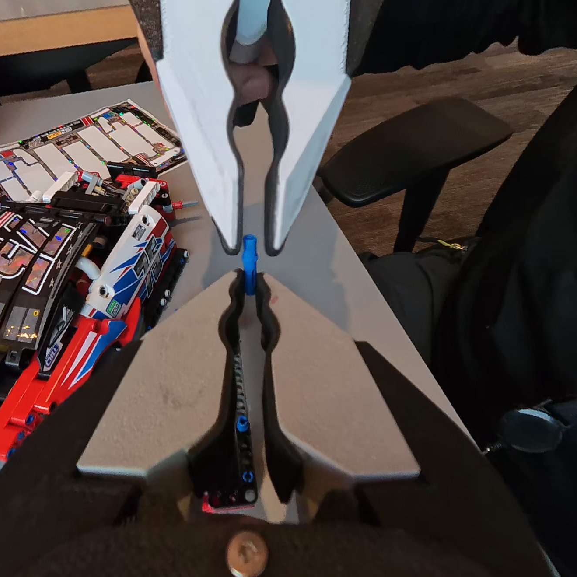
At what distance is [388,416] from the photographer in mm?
76

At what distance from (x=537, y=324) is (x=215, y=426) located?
9.83 inches

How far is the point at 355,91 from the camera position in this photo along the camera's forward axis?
1.890 metres

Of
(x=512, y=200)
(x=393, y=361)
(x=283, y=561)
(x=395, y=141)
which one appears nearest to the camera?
(x=283, y=561)

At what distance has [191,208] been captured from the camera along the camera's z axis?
1.054 ft

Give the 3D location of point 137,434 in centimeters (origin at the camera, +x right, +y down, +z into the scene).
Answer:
(-3.1, 2.9, 6.6)

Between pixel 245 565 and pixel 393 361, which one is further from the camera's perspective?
pixel 393 361

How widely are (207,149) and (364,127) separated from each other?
1.753 metres

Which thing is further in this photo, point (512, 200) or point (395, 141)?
point (395, 141)

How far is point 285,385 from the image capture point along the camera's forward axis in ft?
0.267

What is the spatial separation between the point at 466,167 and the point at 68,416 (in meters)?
1.746

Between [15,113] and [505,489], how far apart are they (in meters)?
0.566

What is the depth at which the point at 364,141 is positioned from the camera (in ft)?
1.376

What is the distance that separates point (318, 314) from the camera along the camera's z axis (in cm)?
10.7

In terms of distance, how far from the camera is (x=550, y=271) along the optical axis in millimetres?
251

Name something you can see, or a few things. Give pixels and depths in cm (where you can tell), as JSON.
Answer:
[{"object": "grey tabletop", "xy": [303, 224]}, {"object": "blue pin", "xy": [250, 263], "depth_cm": 12.8}, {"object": "black studless beam", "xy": [245, 449], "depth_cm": 17.1}]

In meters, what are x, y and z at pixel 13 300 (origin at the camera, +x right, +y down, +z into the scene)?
(-0.147, 0.007, 0.173)

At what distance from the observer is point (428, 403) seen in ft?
0.264
